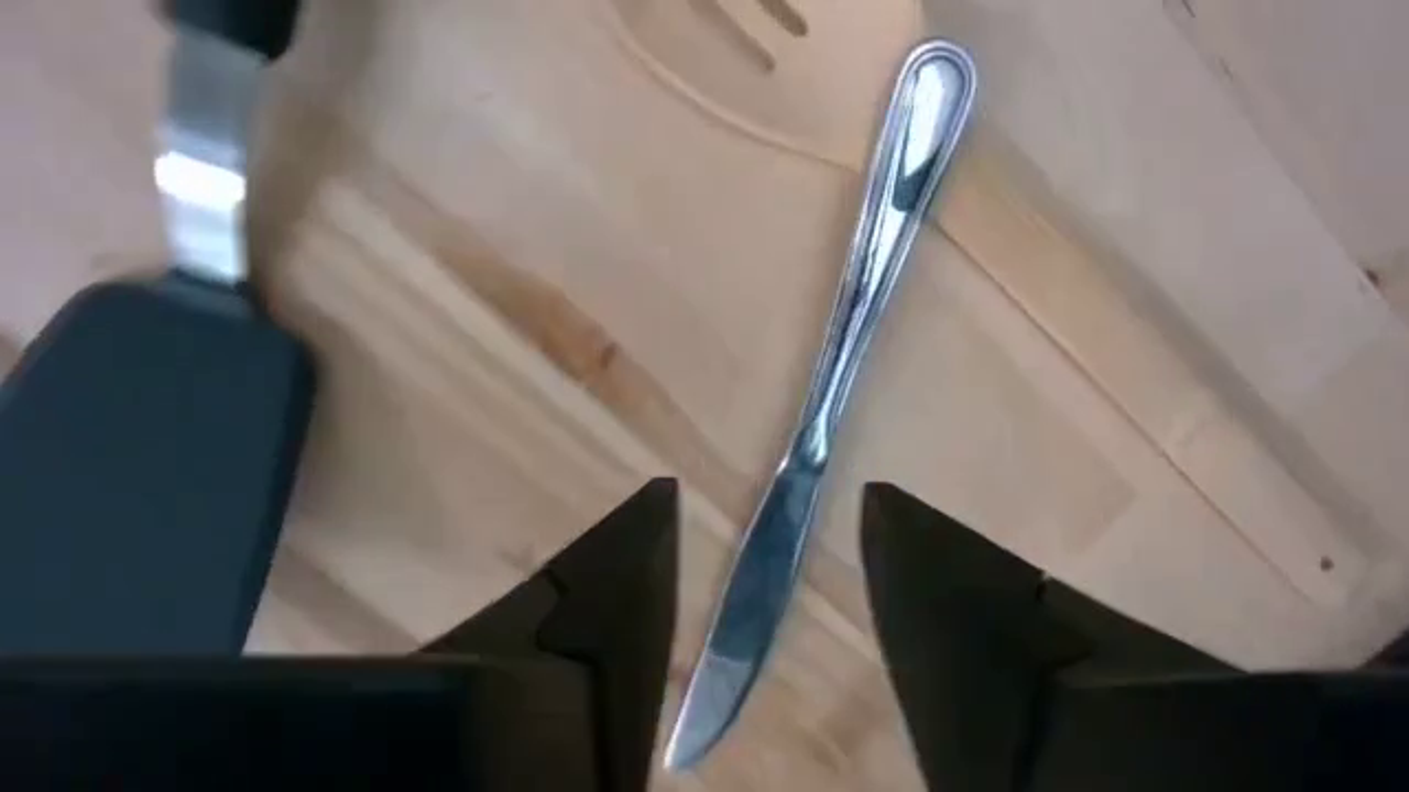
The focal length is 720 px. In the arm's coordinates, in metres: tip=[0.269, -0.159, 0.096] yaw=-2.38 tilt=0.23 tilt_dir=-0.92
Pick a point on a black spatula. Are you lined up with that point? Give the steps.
Black spatula: at (159, 386)
Spot straight below the gripper: (732, 414)
Error right in the image ≈ -0.166 m
Error up in the image ≈ 0.013 m
Image right, in the arm's axes = (cos(yaw), sin(yaw)) = (cos(-2.38), sin(-2.38)) = (-0.724, -0.690)
Image up, in the arm's axes = (-sin(yaw), cos(yaw)) = (0.690, -0.724)
Move = error right × image right + error up × image up = -0.166 × (-0.724, -0.690) + 0.013 × (0.690, -0.724) = (0.129, 0.105) m
New position = tip + move = (0.269, -0.159) + (0.129, 0.105) = (0.398, -0.054) m
Length of the move = √(0.129² + 0.105²) = 0.166 m
Lined up (within 0.02 m)? 0.166 ≥ 0.02, so no
